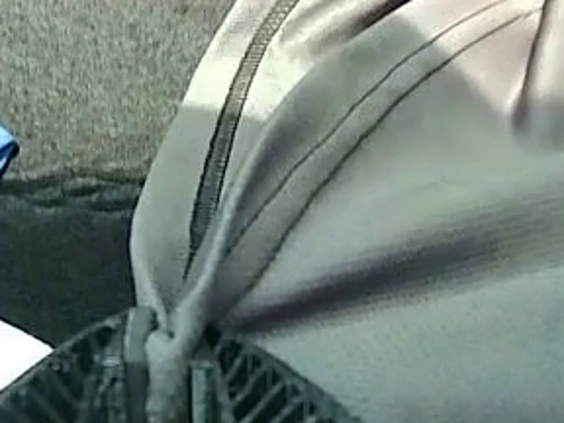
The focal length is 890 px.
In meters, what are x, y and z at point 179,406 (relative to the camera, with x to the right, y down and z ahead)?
(-0.015, 0.029, 0.132)

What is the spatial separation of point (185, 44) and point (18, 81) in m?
0.057

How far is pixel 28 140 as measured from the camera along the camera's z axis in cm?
29.3

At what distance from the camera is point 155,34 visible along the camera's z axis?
0.295 meters

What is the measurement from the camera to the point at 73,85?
0.966ft

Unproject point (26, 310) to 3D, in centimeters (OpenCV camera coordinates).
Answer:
(-8.4, 3.3, 28.9)

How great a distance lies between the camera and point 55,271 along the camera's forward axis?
29.2 centimetres

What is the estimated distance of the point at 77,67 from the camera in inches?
11.58

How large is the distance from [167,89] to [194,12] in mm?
27

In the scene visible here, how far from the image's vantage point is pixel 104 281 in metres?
0.292

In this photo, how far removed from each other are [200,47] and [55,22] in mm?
49

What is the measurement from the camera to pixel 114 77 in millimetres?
295

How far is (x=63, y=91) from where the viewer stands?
294 millimetres

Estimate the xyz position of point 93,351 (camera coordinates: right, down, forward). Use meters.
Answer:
(-0.028, 0.021, 0.129)

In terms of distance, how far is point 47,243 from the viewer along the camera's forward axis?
0.958 feet
